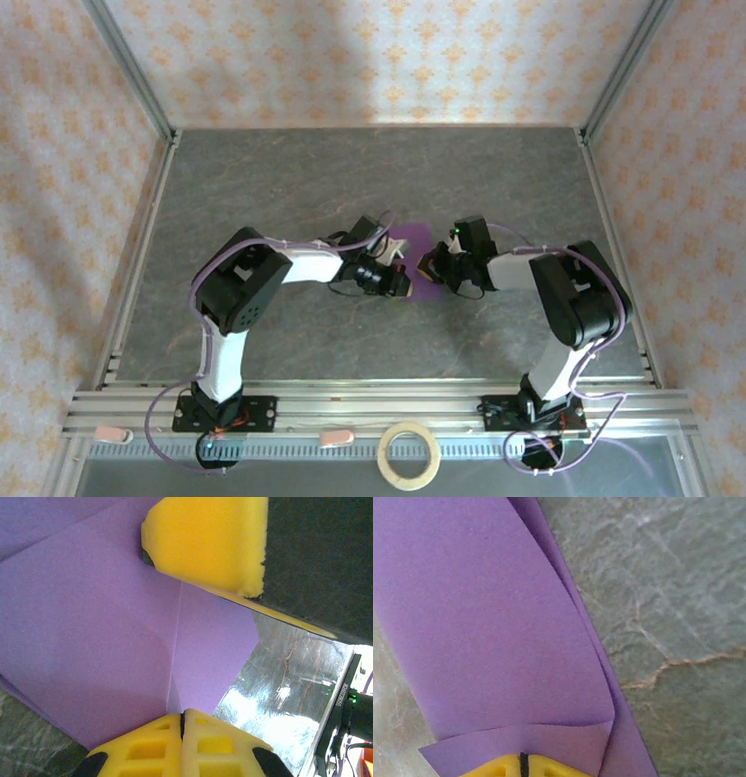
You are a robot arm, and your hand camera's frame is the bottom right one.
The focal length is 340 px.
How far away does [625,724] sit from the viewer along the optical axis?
0.07 metres

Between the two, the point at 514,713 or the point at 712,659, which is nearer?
the point at 712,659

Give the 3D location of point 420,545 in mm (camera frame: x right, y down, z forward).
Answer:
(-39, -26, 92)

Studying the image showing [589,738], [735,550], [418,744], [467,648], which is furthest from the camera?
[418,744]

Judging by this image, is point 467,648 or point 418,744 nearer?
point 467,648

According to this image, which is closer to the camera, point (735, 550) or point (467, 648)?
point (735, 550)

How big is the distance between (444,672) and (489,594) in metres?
0.04

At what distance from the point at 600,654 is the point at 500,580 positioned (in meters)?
0.03

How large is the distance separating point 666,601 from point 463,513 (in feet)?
0.17

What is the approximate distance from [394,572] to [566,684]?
7.3 centimetres

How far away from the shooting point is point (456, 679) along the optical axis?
0.10m

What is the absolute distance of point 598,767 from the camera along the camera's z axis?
0.07 metres

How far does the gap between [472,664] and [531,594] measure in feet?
0.11

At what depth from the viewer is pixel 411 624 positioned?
4.39 inches

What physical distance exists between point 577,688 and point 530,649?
0.56 inches

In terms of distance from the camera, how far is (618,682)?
2.52 inches

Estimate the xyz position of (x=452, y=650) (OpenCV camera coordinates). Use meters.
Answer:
(-0.033, 0.004, 0.100)

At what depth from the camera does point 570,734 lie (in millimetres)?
77

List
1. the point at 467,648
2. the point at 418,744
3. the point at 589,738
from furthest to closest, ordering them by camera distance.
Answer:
the point at 418,744
the point at 467,648
the point at 589,738

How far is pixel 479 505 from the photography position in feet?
0.24

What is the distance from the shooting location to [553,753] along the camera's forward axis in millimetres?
83

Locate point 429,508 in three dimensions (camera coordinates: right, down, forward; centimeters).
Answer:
(-3.4, -3.3, 8.4)

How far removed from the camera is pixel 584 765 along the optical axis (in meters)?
0.08
